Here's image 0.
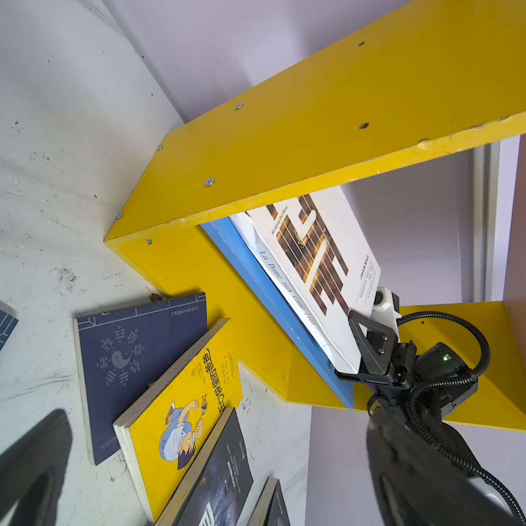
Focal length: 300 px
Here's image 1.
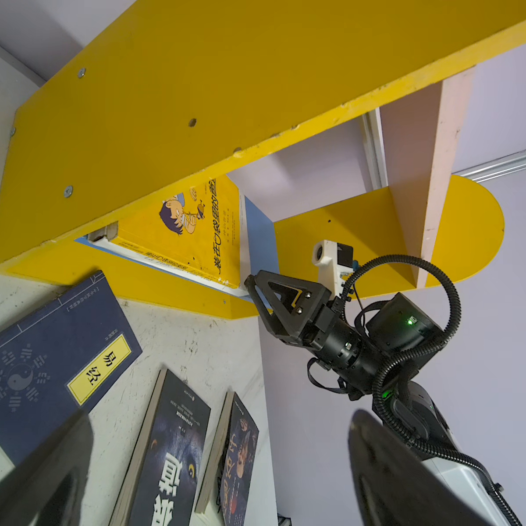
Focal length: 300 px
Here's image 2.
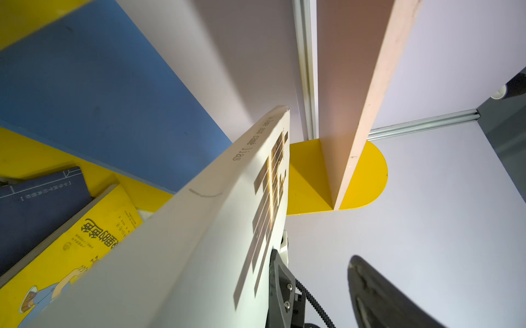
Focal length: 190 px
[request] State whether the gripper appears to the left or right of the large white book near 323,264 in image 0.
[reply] left
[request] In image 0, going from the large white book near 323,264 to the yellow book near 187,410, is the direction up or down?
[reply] down
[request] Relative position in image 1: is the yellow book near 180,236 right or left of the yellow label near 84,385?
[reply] right
